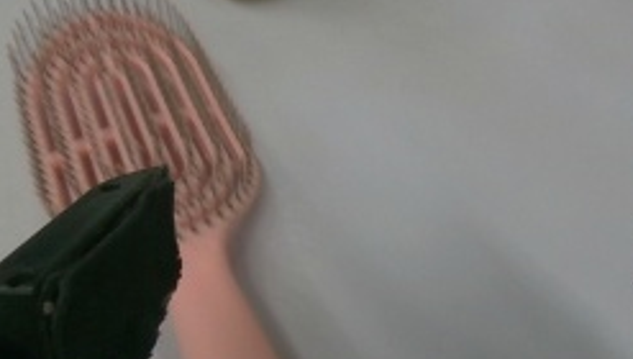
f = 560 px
By my estimate, the brush @ 137,116 is 21 centimeters from the camera.
The spot at pixel 167,260 appears at a camera distance of 9 centimeters.
Ranking the spot at pixel 326,47 and the spot at pixel 272,239 by depth, the farther comes out as the spot at pixel 326,47.
The spot at pixel 278,285 and the spot at pixel 206,355 differ in depth, and the closer of them is the spot at pixel 206,355.
Going straight from the brush @ 137,116 to the spot at pixel 326,47 covers 9 centimeters.
